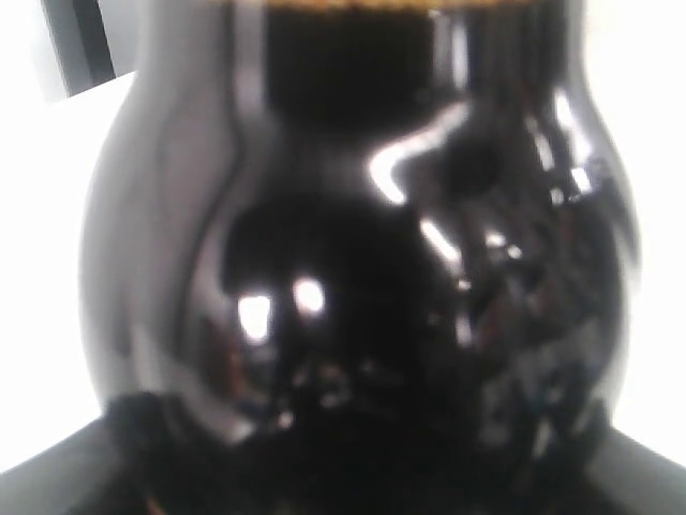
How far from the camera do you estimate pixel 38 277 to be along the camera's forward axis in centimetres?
31.0

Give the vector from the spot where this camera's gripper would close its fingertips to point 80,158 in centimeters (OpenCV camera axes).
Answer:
(-21.1, -9.2, 30.8)

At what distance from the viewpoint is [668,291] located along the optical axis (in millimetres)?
301

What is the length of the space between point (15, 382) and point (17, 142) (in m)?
0.273

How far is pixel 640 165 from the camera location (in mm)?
431

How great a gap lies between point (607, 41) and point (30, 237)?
0.733 meters

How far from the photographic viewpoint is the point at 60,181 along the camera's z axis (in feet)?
1.308

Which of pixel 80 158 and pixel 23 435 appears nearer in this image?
pixel 23 435

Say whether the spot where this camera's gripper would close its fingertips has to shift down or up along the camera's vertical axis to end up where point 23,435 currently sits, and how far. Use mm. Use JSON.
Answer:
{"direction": "down", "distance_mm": 54}

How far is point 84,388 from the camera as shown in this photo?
0.804 ft

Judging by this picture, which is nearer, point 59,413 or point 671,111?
point 59,413

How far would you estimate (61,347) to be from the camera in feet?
0.873

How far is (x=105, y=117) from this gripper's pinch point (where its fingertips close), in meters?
0.452

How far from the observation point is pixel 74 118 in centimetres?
48.7

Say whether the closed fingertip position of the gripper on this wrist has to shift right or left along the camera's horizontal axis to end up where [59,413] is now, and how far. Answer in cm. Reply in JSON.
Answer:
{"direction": "left", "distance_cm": 12.6}

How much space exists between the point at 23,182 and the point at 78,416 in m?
0.236

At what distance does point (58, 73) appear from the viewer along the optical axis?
36.09 inches

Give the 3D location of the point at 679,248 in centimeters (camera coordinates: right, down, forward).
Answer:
(21.2, 0.9, 33.5)

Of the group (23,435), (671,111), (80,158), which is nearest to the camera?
(23,435)

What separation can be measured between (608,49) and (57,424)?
737 mm

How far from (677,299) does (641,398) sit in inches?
3.35

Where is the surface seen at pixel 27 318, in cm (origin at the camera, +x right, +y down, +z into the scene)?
(-16.7, 4.5, 28.3)

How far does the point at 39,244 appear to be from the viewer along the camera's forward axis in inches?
13.24

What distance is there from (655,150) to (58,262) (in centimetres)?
46.7

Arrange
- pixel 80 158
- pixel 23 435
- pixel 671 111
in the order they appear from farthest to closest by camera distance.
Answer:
pixel 671 111 → pixel 80 158 → pixel 23 435

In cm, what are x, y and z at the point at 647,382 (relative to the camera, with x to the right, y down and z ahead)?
(14.2, 6.9, 24.6)
